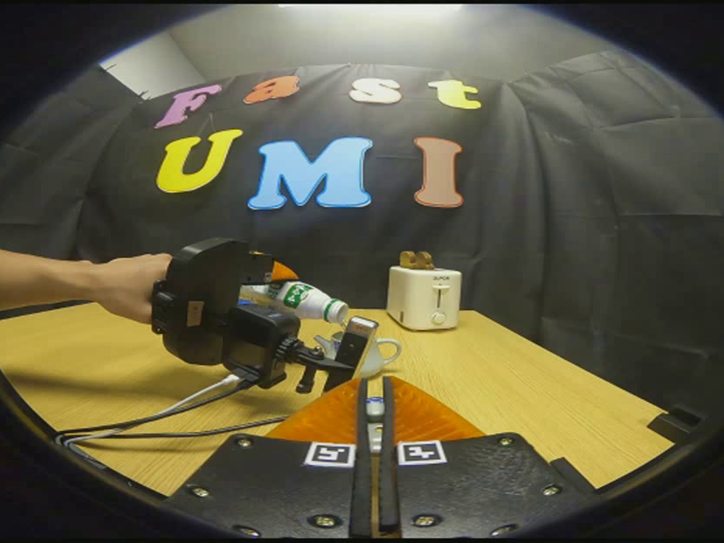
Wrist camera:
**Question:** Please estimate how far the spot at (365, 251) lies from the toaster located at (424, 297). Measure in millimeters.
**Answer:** Straight line: 271 millimeters.

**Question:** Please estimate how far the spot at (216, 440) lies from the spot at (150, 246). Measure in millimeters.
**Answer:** Straight line: 823 millimeters.

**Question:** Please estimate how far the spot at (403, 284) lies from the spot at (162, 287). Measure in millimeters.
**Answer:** Straight line: 522 millimeters.

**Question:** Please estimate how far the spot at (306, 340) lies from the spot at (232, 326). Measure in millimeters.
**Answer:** Straight line: 295 millimeters.

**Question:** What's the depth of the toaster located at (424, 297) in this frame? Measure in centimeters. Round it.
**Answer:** Roughly 57 centimeters.

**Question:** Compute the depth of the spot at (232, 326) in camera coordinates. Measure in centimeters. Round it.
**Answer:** 21 centimeters, roughly.

